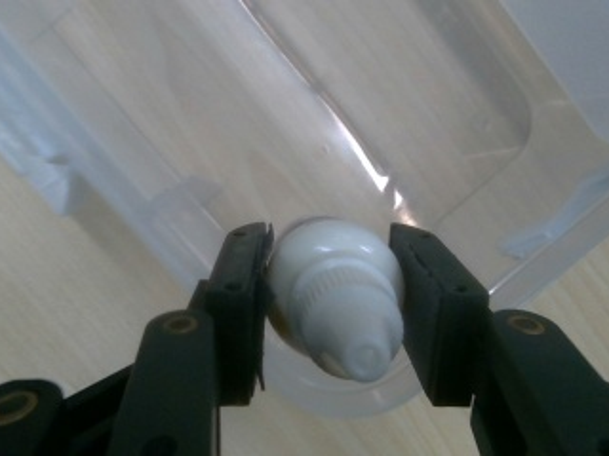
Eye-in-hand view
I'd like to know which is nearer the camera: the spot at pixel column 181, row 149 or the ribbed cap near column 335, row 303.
The ribbed cap near column 335, row 303.
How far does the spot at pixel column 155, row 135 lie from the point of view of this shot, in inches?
8.7 inches.
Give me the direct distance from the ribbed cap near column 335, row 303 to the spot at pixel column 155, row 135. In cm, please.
18.0 centimetres.
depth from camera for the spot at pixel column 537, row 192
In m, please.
0.244 metres.
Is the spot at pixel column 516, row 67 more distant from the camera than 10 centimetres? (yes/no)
Yes.
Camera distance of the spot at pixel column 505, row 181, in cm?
24.1 centimetres.
